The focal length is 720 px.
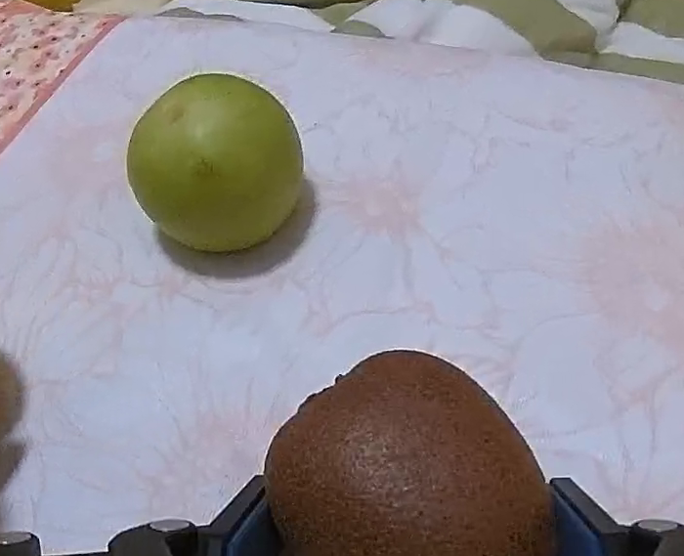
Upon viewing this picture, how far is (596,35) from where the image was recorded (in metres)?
0.599

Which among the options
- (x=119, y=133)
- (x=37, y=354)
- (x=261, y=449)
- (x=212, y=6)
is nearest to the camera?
(x=261, y=449)

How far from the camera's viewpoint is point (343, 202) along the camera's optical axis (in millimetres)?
230

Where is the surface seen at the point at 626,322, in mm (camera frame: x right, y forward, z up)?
(79, 193, -12)

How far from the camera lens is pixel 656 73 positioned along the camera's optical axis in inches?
22.71

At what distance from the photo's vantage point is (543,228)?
218 millimetres

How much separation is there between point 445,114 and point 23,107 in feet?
0.572

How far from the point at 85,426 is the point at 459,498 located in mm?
111

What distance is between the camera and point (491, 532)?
117 mm

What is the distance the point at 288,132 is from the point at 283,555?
116mm

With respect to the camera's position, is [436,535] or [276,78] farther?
[276,78]

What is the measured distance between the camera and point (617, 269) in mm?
206

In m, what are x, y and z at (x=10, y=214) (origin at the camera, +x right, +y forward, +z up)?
(-0.119, 0.242, 0.024)

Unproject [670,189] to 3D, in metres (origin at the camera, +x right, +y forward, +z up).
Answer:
(0.109, 0.226, 0.031)

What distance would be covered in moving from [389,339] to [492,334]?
0.092 feet

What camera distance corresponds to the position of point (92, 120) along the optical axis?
0.271 metres

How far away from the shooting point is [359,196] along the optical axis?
0.232 meters

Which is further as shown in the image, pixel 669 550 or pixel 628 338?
pixel 628 338

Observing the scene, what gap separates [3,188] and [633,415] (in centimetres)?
22.7

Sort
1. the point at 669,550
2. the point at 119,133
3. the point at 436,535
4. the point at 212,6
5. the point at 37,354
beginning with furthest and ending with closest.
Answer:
the point at 212,6 → the point at 119,133 → the point at 37,354 → the point at 436,535 → the point at 669,550

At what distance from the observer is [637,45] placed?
617mm

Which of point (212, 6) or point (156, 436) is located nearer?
point (156, 436)
